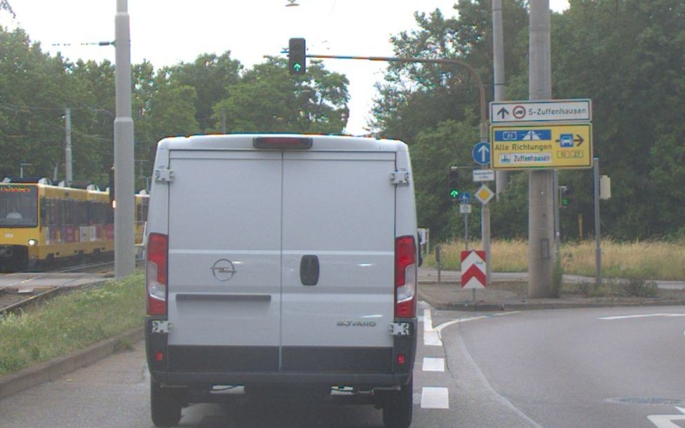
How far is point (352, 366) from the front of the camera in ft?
56.4

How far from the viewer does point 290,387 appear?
675 inches

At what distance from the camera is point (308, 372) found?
56.3ft

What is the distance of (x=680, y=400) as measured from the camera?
22.5 metres

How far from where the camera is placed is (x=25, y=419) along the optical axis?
770 inches

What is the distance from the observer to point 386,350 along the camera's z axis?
17168 millimetres

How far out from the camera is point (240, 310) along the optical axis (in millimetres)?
17200
